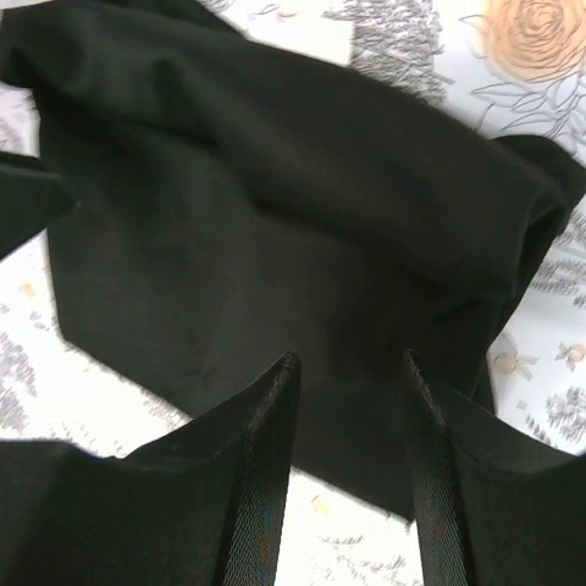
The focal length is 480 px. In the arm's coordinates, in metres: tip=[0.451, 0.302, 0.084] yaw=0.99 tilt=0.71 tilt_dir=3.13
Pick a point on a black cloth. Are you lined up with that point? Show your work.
Black cloth: pixel (252, 210)
Going straight down, the gripper lands at: (400, 316)
Gap right in the picture ≈ -0.068 m
Gap up in the picture ≈ 0.038 m
Picture right, in the arm's axes = (cos(yaw), sin(yaw)) = (cos(0.99), sin(0.99)) = (0.549, 0.836)
Picture up, in the arm's axes = (-sin(yaw), cos(yaw)) = (-0.836, 0.549)
Move = gap right × picture right + gap up × picture up = -0.068 × (0.549, 0.836) + 0.038 × (-0.836, 0.549) = (-0.069, -0.036) m
Goal = tip + move = (0.451, 0.302) + (-0.069, -0.036) = (0.382, 0.266) m
Length of the move = √((-0.069)² + (-0.036)²) = 0.078 m
Lined up (within 0.02 m)? 0.078 ≥ 0.02, so no
